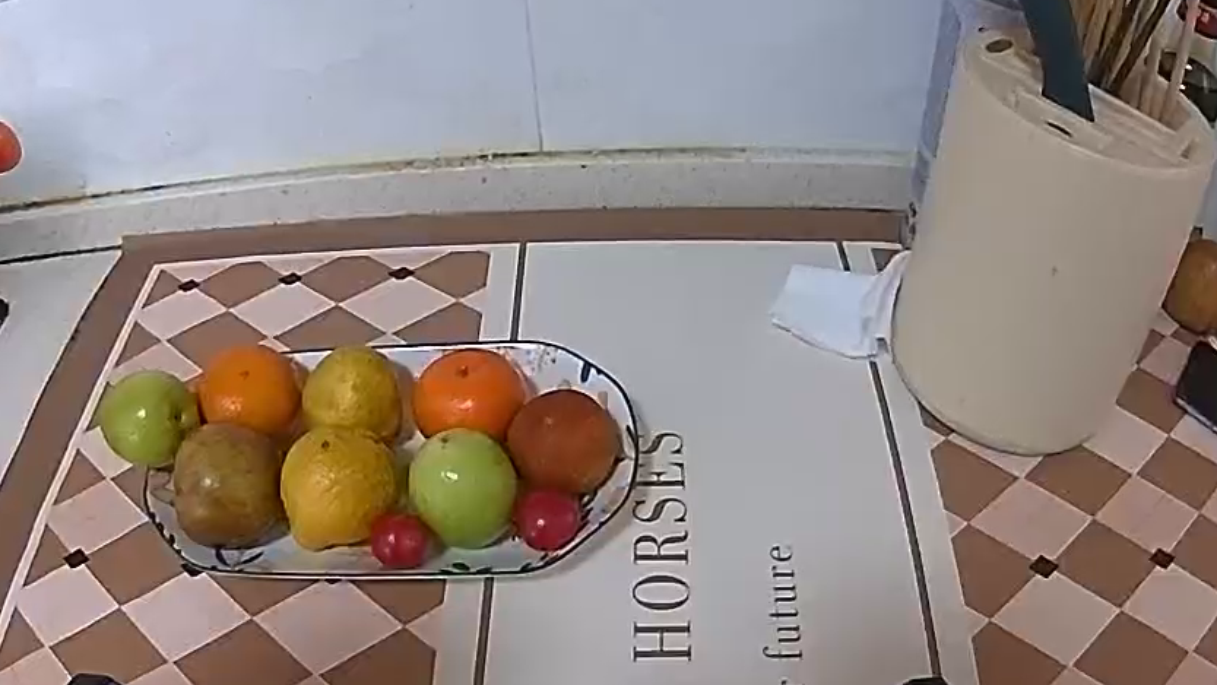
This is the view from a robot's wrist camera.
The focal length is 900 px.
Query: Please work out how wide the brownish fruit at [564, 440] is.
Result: 5.5 cm.
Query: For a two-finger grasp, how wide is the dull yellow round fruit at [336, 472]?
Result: 5.7 cm.
